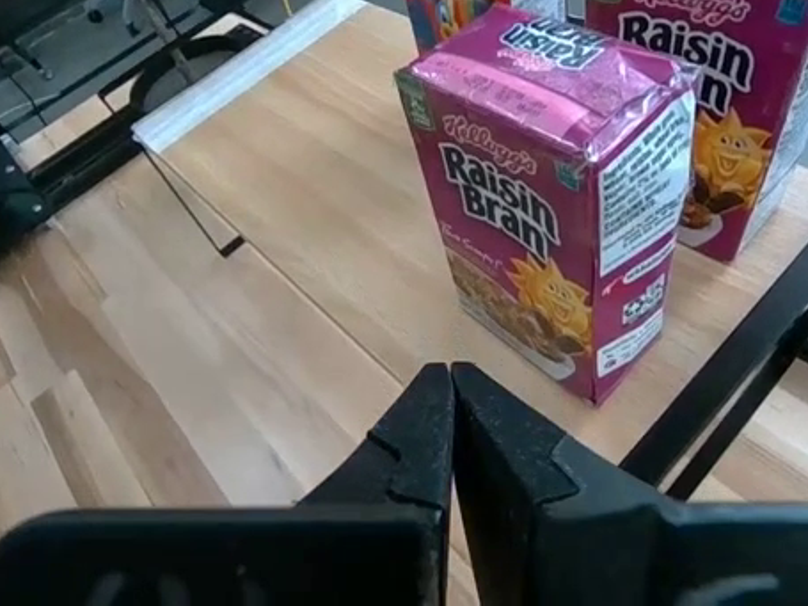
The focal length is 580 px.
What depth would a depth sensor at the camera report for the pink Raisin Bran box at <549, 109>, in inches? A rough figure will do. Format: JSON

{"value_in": 5}

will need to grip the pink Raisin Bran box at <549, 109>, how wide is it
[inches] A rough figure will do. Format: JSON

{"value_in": 3}

